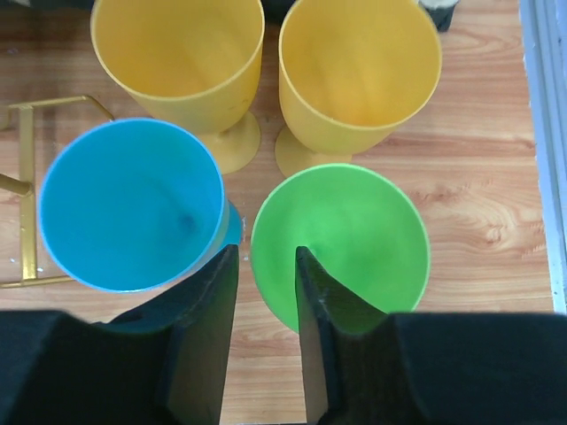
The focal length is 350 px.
i need the depth for the spot at pixel 303,176
Tell me briefly.
Answer:
It's 6.5 inches away.
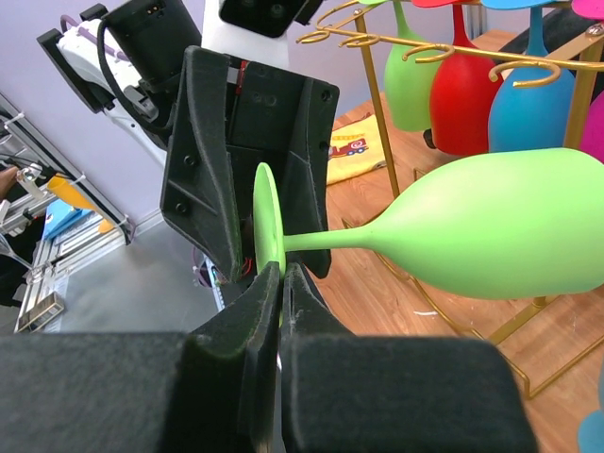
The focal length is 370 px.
i need the depth for the spot at pixel 198,316
Tell me briefly.
Answer:
It's 24.8 inches away.
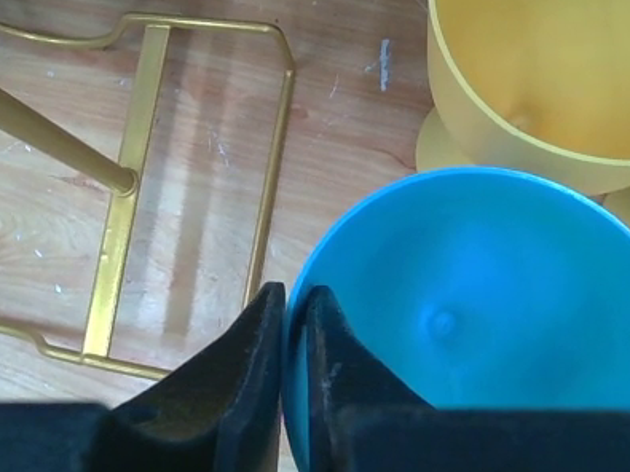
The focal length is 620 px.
i need the depth for the spot at pixel 257,233
Tell me briefly.
Answer:
It's 11.7 inches away.
